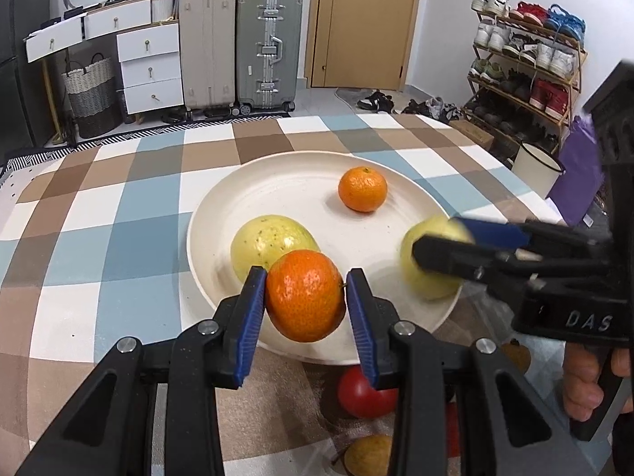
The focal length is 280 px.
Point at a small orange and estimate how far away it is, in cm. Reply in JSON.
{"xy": [362, 189], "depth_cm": 26.6}
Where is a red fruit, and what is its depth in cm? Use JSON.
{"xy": [361, 394], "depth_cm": 12.8}
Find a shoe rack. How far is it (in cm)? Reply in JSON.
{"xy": [525, 65], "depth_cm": 114.9}
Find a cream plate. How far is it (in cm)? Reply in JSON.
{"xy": [296, 187], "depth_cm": 30.1}
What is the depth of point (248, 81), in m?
1.694
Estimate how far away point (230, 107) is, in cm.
179.8
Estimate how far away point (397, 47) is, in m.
2.402
